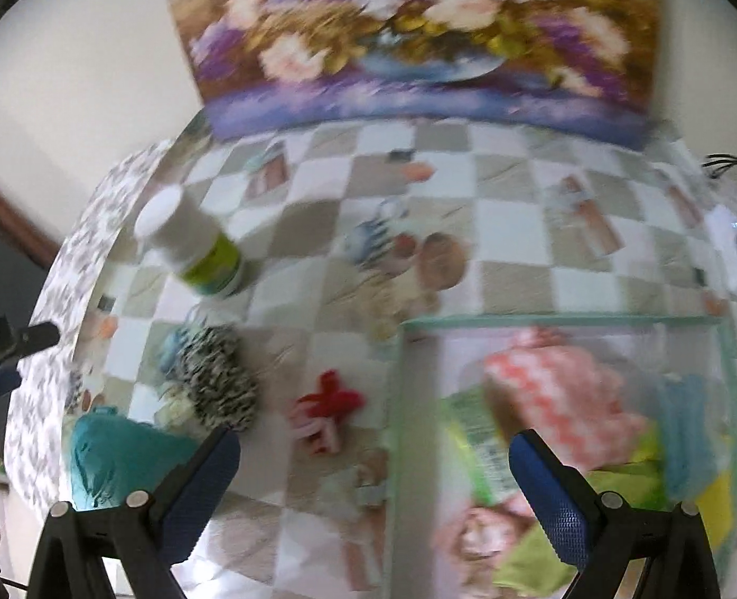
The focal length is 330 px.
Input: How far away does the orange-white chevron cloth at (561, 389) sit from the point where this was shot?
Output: 139 mm.
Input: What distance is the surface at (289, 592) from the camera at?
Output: 152 mm.
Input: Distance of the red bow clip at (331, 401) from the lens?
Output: 197 mm.
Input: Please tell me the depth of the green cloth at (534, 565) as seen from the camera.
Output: 107 mm.
